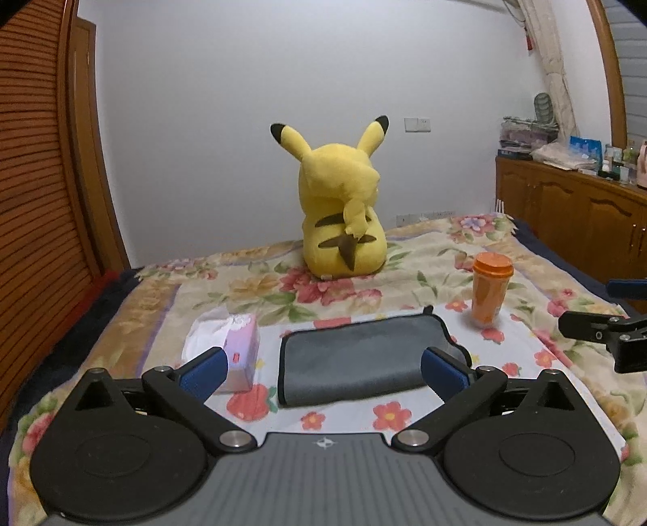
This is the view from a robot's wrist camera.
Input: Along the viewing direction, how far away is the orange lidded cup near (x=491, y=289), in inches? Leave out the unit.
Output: 19.1
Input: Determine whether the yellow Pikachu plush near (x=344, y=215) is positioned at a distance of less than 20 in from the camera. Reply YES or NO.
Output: NO.
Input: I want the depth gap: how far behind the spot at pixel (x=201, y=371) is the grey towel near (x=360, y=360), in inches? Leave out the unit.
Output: 14.2
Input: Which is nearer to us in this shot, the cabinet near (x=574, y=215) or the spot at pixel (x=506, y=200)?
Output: cabinet near (x=574, y=215)
